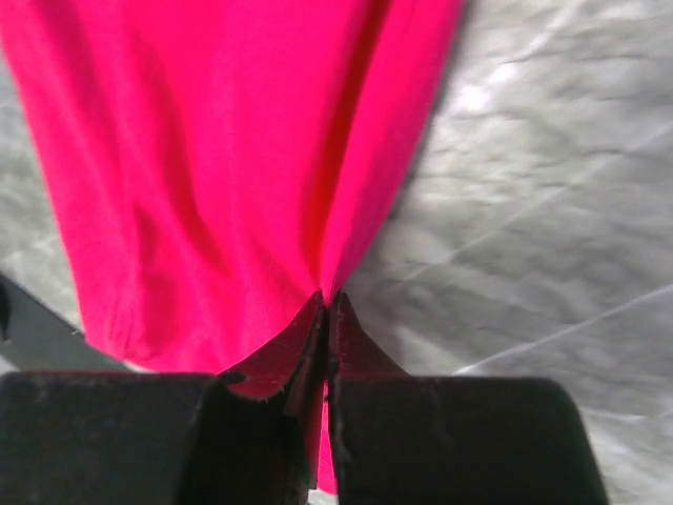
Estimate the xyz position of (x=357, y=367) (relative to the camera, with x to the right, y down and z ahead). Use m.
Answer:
(0.002, 0.023, 0.081)

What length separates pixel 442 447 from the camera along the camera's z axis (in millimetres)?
30

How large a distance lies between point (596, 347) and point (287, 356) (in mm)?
98

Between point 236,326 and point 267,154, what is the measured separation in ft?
0.288

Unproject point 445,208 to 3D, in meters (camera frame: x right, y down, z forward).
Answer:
(0.031, -0.013, 0.126)

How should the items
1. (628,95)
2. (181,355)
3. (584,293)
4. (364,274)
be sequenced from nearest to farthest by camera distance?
(628,95), (584,293), (364,274), (181,355)

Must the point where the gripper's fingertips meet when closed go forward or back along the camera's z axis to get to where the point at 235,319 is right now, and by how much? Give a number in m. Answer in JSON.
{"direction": "forward", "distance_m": 0.041}

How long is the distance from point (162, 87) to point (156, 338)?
0.135 metres

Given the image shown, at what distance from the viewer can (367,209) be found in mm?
132

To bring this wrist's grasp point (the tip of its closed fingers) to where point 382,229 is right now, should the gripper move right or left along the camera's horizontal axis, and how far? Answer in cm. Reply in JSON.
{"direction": "right", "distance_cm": 1.8}

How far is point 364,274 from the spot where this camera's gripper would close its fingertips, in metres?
0.016

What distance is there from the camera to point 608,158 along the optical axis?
0.332 ft

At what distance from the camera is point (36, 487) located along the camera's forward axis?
2.9 cm

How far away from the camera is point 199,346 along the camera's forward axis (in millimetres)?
216

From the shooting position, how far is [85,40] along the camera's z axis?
0.532 feet

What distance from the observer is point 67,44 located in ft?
0.537

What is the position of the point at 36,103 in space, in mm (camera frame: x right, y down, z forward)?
(-141, -67, 187)

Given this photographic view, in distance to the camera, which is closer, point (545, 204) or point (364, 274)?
point (545, 204)

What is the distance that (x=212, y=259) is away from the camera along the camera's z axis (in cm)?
18.0

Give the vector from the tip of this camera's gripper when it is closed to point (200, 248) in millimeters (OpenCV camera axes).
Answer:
(-57, -19, 30)

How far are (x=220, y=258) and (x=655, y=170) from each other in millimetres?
154

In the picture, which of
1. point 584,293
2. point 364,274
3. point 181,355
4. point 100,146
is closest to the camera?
point 584,293

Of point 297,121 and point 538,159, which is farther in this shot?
point 297,121

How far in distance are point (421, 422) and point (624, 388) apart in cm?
13.1

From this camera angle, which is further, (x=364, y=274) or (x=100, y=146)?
(x=100, y=146)

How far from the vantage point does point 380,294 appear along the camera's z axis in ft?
0.504

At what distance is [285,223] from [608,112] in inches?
4.01
